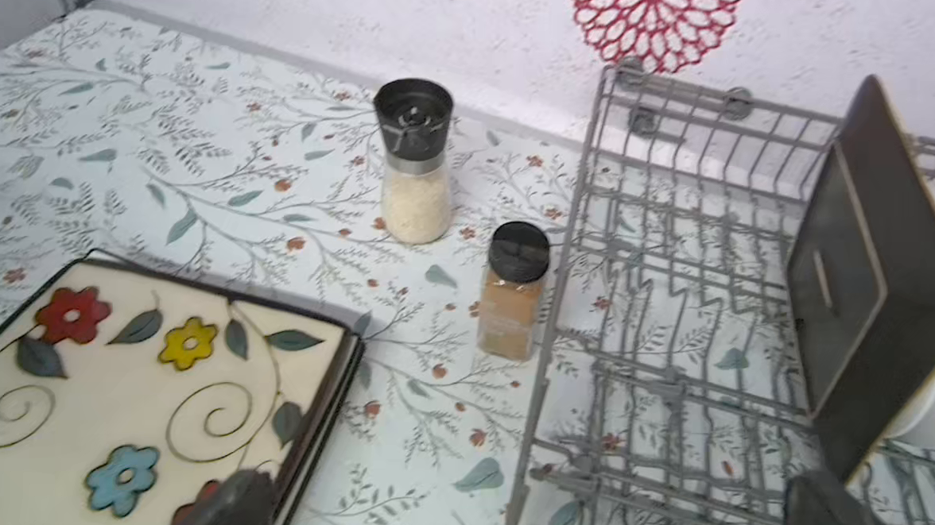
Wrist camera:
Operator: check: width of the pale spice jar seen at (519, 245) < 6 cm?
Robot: Yep.
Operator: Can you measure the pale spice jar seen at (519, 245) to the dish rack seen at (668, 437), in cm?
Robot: 17.4 cm.
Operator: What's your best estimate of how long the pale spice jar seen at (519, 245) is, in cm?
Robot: 10.5 cm.
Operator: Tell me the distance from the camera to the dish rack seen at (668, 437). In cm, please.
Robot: 39.0 cm.
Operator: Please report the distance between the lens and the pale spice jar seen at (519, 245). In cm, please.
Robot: 36.5 cm.
